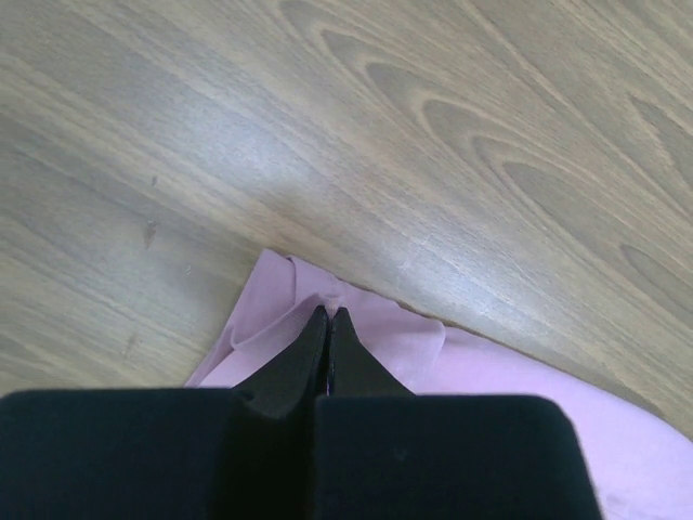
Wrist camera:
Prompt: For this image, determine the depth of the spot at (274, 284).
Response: 21.8 cm

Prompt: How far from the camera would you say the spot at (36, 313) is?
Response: 20.4 cm

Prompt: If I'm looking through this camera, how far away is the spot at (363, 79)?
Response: 21.7 cm

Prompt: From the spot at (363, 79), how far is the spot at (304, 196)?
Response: 6.7 cm

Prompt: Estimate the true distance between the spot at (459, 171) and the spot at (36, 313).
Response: 22.8 cm

